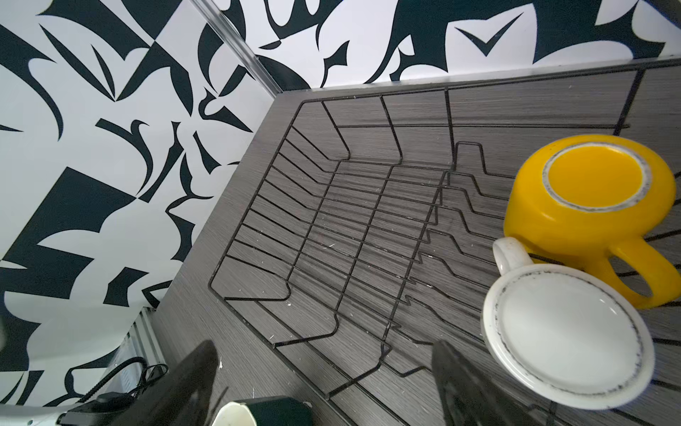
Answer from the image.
What is the forward (approach-axis) distance from the jaw tips to the yellow mug @ x=594, y=187?
1) 8.8 centimeters
2) 18.2 centimeters
3) 2.1 centimeters
4) 4.3 centimeters
1

what's the in-plane offset to the yellow mug @ x=594, y=187 from the tool tip's line
1) 18.5 centimeters to the left, then 3.1 centimeters down
2) 18.5 centimeters to the right, then 3.1 centimeters down
3) 18.5 centimeters to the left, then 3.1 centimeters up
4) 18.5 centimeters to the right, then 3.1 centimeters up
4

Depth reading at the white mug @ x=566, y=334?
1) 26.5 centimeters
2) 45.8 centimeters
3) 15.3 centimeters
3

For alignment with the white mug @ x=566, y=334, would you move the gripper left or right?
1) left
2) right
2

